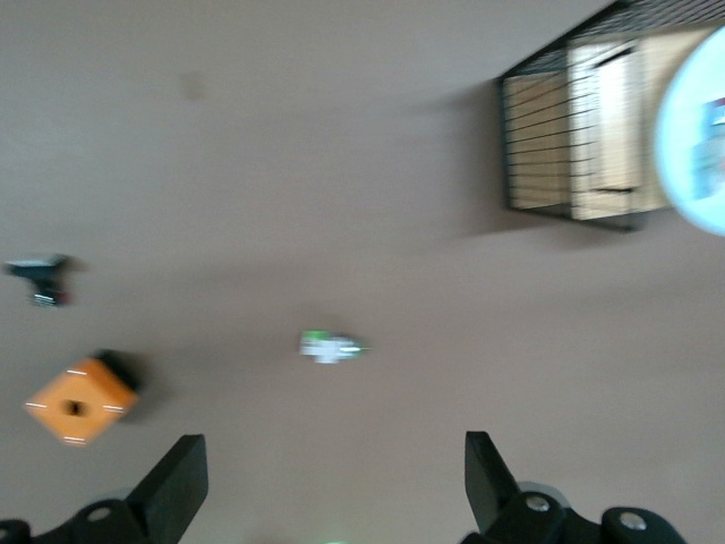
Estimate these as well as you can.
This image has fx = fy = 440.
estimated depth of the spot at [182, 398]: 58 centimetres.
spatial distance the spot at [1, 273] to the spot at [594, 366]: 78 centimetres.
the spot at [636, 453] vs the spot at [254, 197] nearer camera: The spot at [254, 197].
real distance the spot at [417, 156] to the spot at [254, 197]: 20 centimetres.
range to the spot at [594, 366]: 61 centimetres.
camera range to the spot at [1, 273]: 53 centimetres.
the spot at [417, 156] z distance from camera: 53 centimetres.
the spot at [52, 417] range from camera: 51 centimetres.
